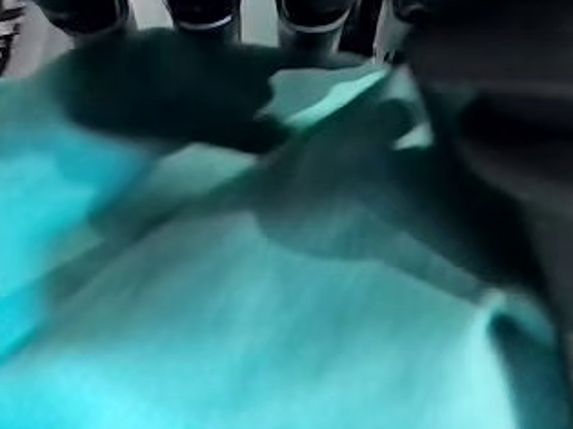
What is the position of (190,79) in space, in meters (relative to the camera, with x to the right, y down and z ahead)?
(-0.018, -0.025, 0.107)

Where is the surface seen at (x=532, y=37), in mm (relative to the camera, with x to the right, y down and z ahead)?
(25, -18, 59)

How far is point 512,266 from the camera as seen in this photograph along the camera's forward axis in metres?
0.077

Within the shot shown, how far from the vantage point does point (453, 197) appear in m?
0.080

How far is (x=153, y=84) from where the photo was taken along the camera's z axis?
0.109 m

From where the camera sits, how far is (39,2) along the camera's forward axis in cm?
10.5

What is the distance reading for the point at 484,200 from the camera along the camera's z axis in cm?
7.9

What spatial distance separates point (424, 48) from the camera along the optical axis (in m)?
0.066

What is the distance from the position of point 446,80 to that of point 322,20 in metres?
0.059

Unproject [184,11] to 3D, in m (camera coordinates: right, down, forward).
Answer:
(-0.021, -0.042, 0.118)

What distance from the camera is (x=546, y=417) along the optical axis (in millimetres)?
83

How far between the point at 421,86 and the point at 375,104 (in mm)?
20

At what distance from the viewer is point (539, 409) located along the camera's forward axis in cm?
8.4

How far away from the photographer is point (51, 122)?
0.348 ft
